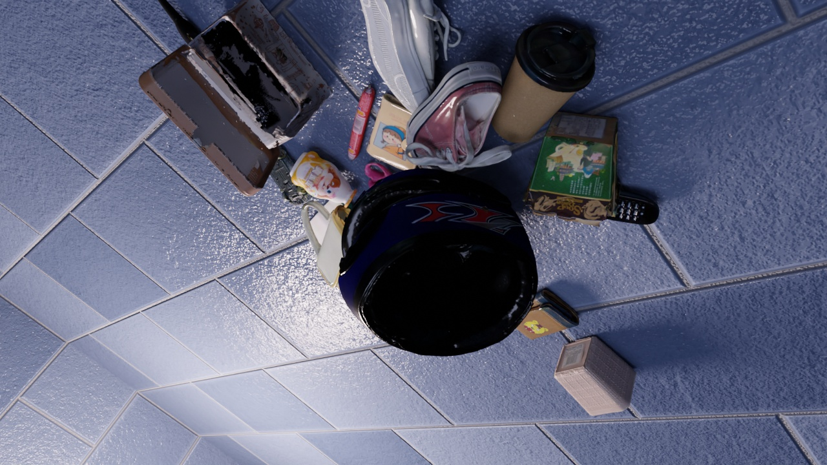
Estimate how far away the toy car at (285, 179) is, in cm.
102.2
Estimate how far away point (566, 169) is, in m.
0.687
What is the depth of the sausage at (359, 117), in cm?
88.5
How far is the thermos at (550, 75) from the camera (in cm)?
69.3
